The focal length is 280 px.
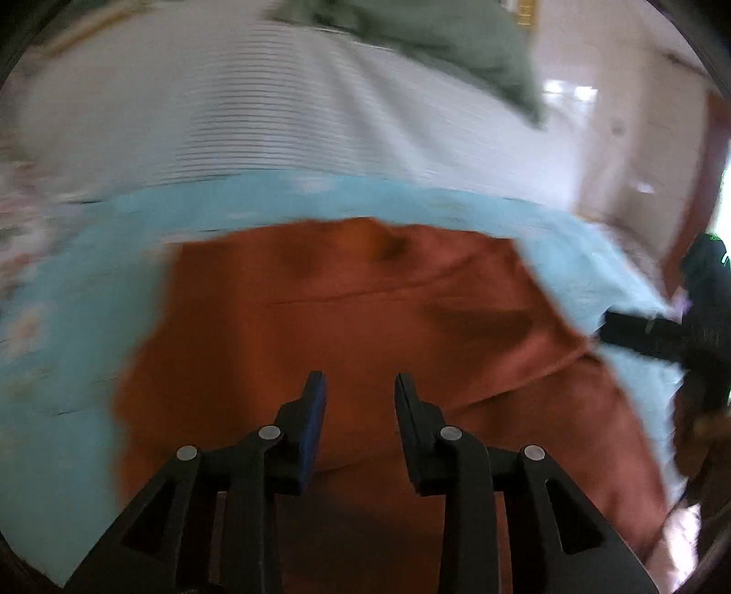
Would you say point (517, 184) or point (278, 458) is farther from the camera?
point (517, 184)

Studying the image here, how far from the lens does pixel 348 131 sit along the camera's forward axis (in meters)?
0.393

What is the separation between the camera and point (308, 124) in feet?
1.200

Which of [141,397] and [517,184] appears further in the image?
[517,184]

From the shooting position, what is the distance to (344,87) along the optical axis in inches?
13.45

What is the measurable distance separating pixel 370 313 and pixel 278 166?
0.301 m

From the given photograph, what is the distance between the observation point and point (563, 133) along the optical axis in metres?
0.531

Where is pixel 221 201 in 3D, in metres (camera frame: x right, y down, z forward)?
(-0.193, -0.145, 0.340)

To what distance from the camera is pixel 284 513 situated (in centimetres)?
13.1

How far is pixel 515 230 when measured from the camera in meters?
0.431

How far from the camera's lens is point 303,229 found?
0.309m

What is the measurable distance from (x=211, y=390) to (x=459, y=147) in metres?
0.560

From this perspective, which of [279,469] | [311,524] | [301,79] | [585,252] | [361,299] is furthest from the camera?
[585,252]

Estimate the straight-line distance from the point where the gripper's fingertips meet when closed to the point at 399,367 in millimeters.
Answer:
103

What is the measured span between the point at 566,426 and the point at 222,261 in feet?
1.204

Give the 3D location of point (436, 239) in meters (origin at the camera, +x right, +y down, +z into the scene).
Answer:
(0.094, -0.083, 0.336)

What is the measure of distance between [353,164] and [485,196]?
0.965ft

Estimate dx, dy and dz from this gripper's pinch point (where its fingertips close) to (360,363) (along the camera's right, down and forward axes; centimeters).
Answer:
(0.0, 1.2, 9.2)

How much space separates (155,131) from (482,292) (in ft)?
1.709

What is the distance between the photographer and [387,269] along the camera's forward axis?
304 millimetres

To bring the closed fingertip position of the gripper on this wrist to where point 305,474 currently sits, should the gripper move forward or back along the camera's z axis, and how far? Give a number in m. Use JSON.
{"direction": "back", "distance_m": 0.062}

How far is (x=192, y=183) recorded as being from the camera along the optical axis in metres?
0.359

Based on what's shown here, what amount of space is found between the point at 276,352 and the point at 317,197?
260 mm

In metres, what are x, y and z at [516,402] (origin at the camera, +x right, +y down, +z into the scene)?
(0.133, 0.083, 0.204)

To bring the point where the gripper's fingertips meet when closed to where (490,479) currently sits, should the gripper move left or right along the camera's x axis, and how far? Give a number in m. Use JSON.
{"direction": "right", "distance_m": 0.033}

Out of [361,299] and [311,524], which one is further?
[361,299]

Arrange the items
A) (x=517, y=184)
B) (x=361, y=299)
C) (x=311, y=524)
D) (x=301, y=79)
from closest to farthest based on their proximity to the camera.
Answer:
(x=311, y=524) → (x=361, y=299) → (x=301, y=79) → (x=517, y=184)
